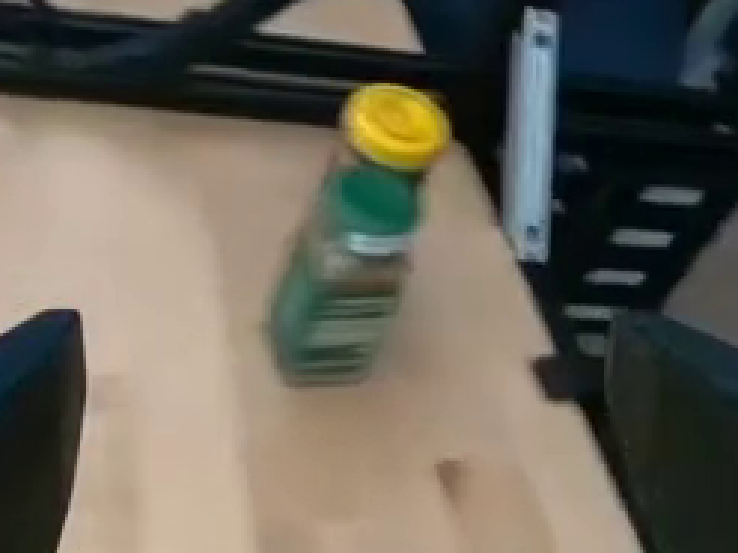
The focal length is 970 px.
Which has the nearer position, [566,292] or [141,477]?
[141,477]

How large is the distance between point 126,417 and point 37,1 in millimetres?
306

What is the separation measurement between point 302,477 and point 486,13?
332 mm

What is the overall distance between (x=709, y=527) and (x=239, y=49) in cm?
57.4

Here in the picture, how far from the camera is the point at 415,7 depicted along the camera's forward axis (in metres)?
0.749

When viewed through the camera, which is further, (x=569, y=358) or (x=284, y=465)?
(x=569, y=358)

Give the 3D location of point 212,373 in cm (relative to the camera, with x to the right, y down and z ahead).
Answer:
(-7.6, 4.6, 46.4)

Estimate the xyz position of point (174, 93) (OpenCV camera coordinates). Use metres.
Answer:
(-0.122, -0.114, 0.587)

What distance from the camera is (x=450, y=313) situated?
54.4cm

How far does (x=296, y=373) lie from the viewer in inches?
18.42

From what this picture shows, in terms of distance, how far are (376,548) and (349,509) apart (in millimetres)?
20

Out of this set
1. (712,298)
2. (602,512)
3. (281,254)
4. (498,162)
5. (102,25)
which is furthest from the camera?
(712,298)

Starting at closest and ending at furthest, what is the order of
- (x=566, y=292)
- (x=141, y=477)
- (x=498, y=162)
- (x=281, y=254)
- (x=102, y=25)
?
(x=141, y=477) < (x=281, y=254) < (x=102, y=25) < (x=498, y=162) < (x=566, y=292)

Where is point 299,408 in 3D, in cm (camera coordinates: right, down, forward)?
(-3.5, 6.2, 46.5)

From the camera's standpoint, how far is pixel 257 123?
610 millimetres

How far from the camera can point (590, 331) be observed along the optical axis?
82.6 cm

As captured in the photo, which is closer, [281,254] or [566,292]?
[281,254]

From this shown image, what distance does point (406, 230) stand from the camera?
422 mm

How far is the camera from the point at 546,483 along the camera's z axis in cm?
48.4

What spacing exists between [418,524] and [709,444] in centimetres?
36.5

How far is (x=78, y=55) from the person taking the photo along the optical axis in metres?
0.571

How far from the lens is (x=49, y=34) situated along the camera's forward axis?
1.903 feet

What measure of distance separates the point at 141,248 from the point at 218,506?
6.07 inches
